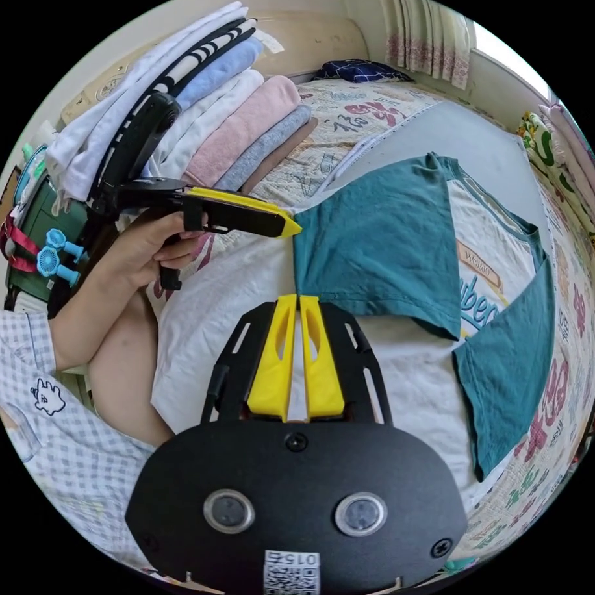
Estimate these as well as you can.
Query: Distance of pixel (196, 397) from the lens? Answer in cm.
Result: Approximately 19.9 cm.
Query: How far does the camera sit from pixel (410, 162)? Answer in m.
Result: I'd say 0.242 m.
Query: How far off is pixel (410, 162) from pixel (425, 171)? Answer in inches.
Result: ~1.3 in
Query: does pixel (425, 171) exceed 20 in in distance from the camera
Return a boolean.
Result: false
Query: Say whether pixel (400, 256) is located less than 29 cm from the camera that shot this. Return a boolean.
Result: true
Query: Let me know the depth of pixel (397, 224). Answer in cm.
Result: It's roughly 21.3 cm from the lens.
